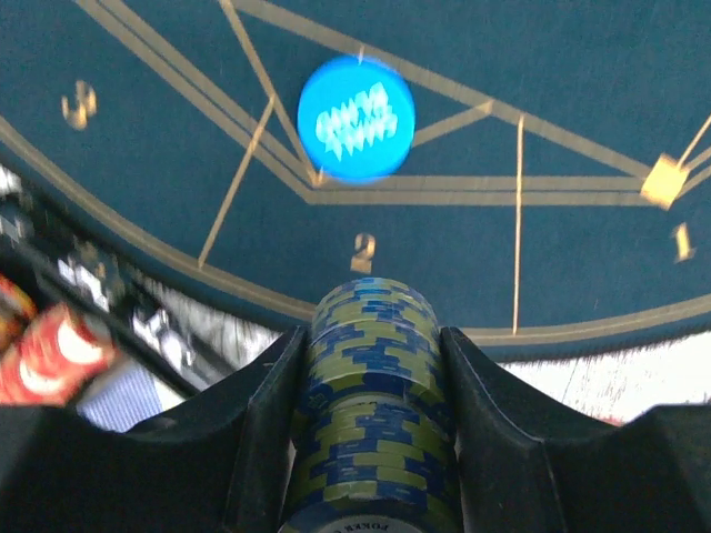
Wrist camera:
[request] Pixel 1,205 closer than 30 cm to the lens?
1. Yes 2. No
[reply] 1. Yes
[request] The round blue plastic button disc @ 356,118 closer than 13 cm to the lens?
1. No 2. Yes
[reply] 1. No
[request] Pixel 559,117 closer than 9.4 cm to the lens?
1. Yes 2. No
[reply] 2. No
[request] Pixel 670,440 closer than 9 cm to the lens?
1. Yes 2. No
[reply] 1. Yes
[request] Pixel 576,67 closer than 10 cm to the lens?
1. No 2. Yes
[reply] 1. No
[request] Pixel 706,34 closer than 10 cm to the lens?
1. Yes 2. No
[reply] 2. No
